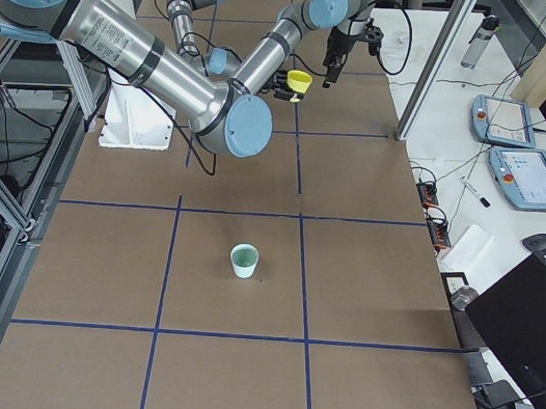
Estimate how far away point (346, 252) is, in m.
1.162
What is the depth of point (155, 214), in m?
1.237
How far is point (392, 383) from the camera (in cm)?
94.8
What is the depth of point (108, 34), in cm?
60.4
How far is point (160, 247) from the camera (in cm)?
116.8
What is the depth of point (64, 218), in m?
1.230
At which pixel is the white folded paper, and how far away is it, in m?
(470, 249), 1.271 m
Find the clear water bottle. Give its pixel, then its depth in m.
(482, 37), 1.803 m
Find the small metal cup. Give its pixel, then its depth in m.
(461, 299), 1.083 m
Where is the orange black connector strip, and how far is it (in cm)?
(438, 229), 128.7 cm
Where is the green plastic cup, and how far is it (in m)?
(244, 256), 1.118 m
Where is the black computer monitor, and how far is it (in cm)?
(521, 311), 82.0 cm
